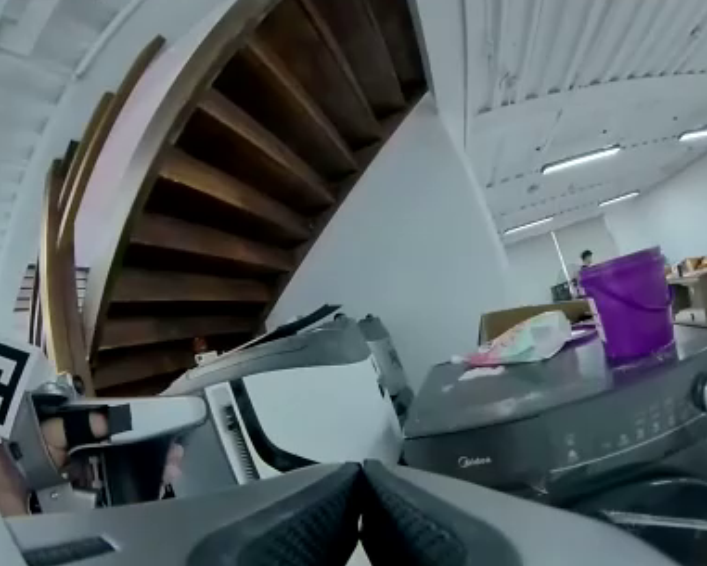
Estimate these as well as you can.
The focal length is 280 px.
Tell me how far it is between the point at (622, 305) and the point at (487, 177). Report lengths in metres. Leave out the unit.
3.471
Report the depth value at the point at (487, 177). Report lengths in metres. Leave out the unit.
3.288
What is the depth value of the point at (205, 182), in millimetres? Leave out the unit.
1119
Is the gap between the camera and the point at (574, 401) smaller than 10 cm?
no
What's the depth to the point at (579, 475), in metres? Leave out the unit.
0.260
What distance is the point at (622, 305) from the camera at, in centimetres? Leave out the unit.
34.9
